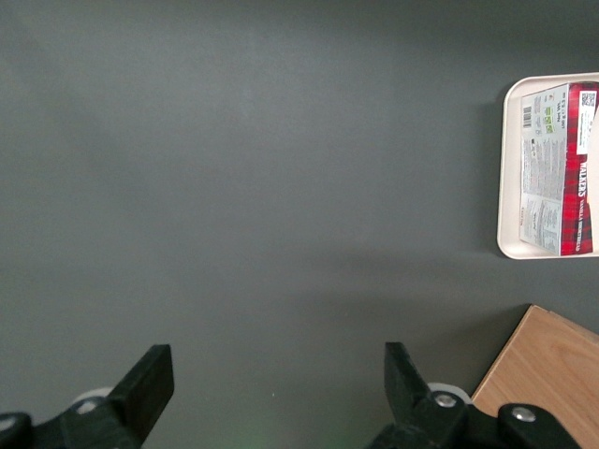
Prompt: Camera distance of pixel (164, 192)? Round it. Don't use digits.
Response: fifty-seven centimetres

Prompt: How far is the tray from where the picture was taken? Round it. Don't use digits.
Response: fifty-four centimetres

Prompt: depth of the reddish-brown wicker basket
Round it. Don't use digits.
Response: reddish-brown wicker basket not visible

